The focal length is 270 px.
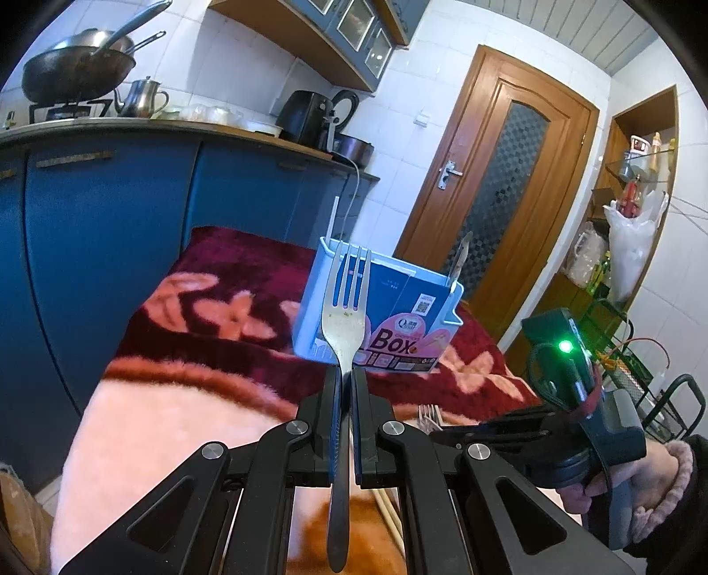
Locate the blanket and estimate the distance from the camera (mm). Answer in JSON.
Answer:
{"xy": [185, 398], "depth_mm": 182}

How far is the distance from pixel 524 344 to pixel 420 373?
1343 mm

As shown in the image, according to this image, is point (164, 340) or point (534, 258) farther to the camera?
point (534, 258)

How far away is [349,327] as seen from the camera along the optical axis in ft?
0.448

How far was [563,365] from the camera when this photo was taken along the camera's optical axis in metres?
0.111

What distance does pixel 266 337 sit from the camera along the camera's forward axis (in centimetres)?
30.3

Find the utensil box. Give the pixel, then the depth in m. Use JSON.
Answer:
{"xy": [380, 308], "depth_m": 0.265}

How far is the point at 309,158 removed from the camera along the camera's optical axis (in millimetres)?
827

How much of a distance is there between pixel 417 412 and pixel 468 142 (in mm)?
1539

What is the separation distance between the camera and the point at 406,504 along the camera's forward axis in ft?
0.180

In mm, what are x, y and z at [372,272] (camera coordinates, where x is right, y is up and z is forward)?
(22, 27, 247)

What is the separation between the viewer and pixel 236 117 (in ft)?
2.575

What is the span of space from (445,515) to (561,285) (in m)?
1.527

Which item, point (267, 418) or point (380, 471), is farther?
point (267, 418)

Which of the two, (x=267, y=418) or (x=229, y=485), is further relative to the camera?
(x=267, y=418)

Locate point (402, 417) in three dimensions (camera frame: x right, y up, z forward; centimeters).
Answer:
(5.3, -11.4, 25.0)

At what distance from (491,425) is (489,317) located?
5.095 ft

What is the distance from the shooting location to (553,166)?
1.102m

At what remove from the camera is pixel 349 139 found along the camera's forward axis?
126.9 cm
